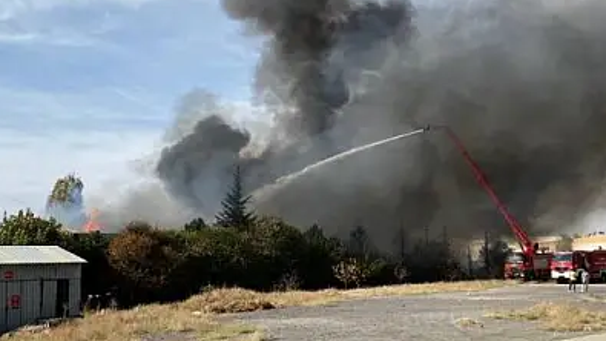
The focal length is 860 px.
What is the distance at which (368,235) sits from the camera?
65.0 metres

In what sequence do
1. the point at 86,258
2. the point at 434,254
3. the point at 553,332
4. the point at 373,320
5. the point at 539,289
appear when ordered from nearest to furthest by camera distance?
the point at 553,332 → the point at 373,320 → the point at 86,258 → the point at 539,289 → the point at 434,254

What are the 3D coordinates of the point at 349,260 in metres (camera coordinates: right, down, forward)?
(2.96, 5.80, 55.50)

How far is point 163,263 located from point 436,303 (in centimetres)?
1337

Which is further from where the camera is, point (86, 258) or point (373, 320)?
point (86, 258)

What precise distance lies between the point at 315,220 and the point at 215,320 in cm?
3256

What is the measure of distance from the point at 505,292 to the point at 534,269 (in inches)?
437

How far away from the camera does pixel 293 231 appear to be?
52.8 meters

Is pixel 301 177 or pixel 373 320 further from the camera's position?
pixel 301 177

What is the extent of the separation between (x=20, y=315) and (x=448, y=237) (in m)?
41.0

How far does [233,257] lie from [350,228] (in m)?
19.4

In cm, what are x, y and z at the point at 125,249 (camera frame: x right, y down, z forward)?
(-843, 375, 4047)

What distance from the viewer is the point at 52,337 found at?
25628 millimetres

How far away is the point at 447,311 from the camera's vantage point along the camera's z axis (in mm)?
34529

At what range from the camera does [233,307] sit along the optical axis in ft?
122

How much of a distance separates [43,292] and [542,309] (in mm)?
18774

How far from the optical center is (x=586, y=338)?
2260 centimetres

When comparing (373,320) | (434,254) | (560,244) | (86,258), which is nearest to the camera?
(373,320)

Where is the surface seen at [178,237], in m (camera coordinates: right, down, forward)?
(-6.58, 3.54, 45.32)

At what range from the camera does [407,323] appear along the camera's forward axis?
29743 millimetres

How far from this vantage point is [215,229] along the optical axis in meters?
49.1

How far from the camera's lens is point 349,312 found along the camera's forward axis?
3501cm

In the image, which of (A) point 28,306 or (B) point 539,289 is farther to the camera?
(B) point 539,289
